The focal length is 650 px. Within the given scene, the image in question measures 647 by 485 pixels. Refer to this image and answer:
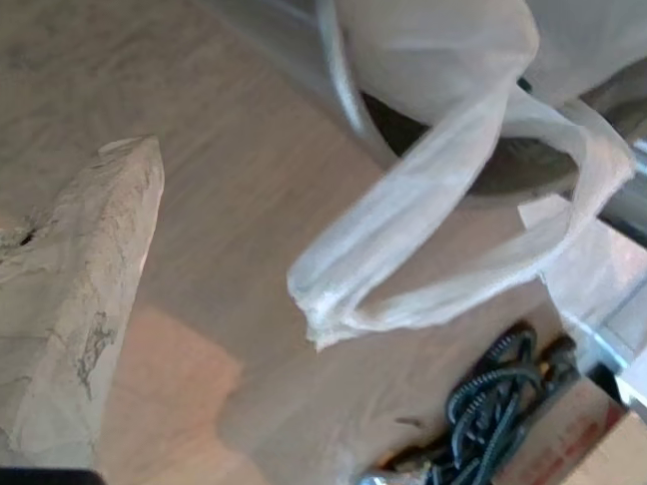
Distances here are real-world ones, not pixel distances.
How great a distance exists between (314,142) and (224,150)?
93 mm

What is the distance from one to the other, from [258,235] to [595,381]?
3.467 ft

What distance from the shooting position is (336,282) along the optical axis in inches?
6.95

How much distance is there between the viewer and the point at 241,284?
25.20 inches

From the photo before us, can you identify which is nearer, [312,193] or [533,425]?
[312,193]

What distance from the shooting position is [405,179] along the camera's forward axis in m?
0.146

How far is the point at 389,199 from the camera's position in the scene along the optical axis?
5.94 inches

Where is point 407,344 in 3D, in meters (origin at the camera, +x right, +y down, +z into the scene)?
(0.119, 0.142, 0.904)

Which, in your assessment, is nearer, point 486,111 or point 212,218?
point 486,111

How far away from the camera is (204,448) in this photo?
30.15 inches

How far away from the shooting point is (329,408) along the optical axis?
34.81 inches

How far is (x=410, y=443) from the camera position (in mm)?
1099

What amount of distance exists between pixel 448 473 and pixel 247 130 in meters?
0.877

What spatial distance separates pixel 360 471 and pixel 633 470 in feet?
1.941

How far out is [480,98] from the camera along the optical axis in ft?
0.435

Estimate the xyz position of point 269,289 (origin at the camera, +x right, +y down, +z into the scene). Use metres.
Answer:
(-0.055, 0.047, 0.668)

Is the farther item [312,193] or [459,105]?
[312,193]
